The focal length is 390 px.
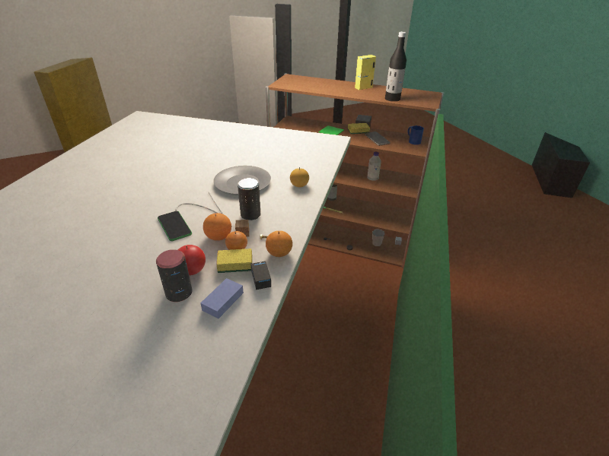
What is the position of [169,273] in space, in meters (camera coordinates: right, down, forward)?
(-0.315, 0.107, 0.915)

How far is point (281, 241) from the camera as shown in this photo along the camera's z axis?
1.07m

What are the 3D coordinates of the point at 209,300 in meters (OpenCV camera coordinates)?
(-0.229, 0.175, 0.947)

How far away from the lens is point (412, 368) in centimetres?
104.7

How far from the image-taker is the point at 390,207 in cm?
251.4

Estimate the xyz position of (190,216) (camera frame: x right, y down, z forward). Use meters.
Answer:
(-0.368, -0.036, 1.270)

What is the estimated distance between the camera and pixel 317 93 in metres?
2.00

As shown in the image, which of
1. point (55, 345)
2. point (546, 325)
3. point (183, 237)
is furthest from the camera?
point (546, 325)

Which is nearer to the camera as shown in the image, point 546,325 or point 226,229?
point 226,229

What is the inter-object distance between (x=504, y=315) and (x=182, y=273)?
6.145 ft

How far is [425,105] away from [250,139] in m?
0.85

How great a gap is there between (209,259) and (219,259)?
2.36 inches

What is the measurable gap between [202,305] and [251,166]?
712mm

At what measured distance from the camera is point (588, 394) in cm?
178.1

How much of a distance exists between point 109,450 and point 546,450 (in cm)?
166.9

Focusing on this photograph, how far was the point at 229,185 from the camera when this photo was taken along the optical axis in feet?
4.67

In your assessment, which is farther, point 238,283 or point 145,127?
point 145,127

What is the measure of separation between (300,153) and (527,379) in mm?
1486

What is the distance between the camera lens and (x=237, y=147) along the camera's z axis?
168.4 centimetres

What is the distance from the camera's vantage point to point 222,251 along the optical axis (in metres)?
1.09

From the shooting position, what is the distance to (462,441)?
1607 mm

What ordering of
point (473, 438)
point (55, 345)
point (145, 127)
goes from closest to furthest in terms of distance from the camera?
point (55, 345) → point (473, 438) → point (145, 127)
